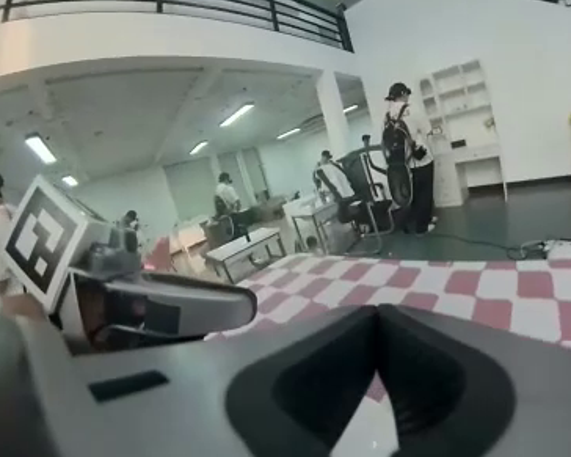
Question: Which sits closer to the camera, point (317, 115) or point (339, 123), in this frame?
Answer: point (339, 123)

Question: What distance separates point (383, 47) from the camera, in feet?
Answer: 9.6 feet

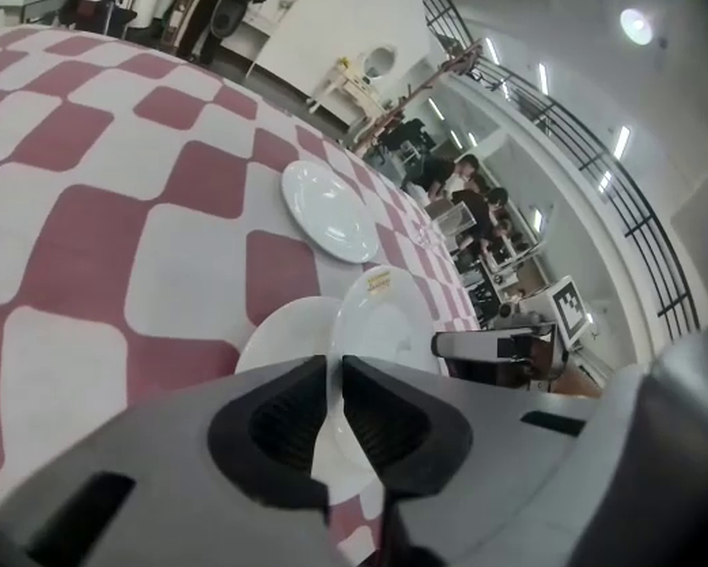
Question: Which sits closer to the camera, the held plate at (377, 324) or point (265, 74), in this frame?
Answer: the held plate at (377, 324)

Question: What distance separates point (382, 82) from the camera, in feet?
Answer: 8.2 feet

